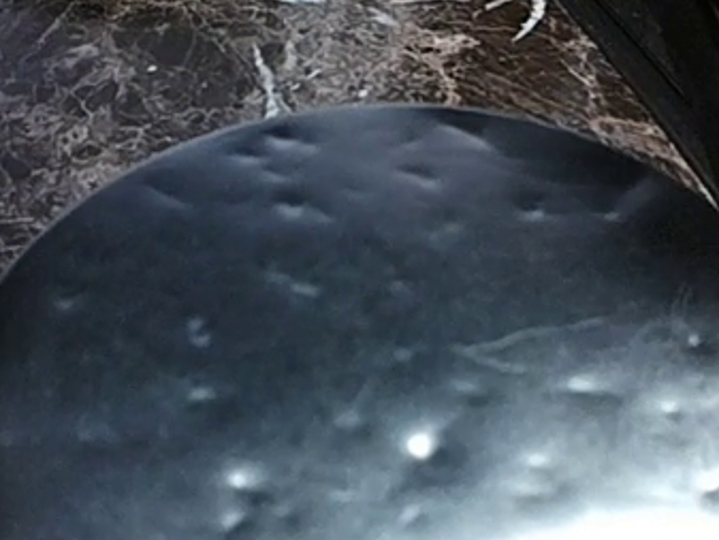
1. For this image, determine the depth of pixel (201,498). Tell me briefly.
About 50 millimetres from the camera.
2. What's the 3D distance pixel (278,48) to pixel (201,498)? Tell me briefly.
I'd say 193 millimetres.
3. Pixel (240,466) vs pixel (124,20): is the first one nearer the camera?
Yes
4. Need depth of pixel (278,48) from the camera. Tell me briefly.
222 millimetres, roughly.
5. What distance is pixel (141,178) from the camera at? Tell me briefly.
About 75 millimetres.
6. Give me the depth of pixel (293,131). Tell me briefly.
I'd say 81 millimetres.
7. Depth to pixel (540,316), please. Tell me briefly.
I'd estimate 63 millimetres.
